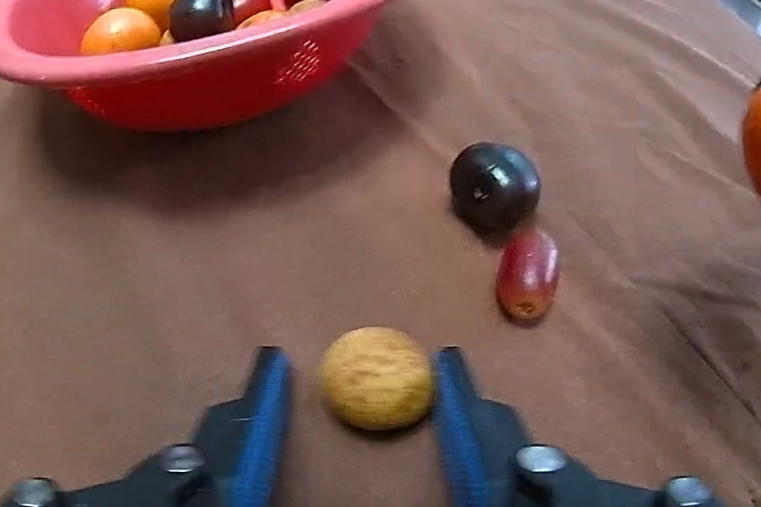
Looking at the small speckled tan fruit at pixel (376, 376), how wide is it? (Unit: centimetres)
2.6
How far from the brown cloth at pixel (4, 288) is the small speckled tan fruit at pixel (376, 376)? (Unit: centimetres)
13.1
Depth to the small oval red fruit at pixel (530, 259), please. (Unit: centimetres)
13.5
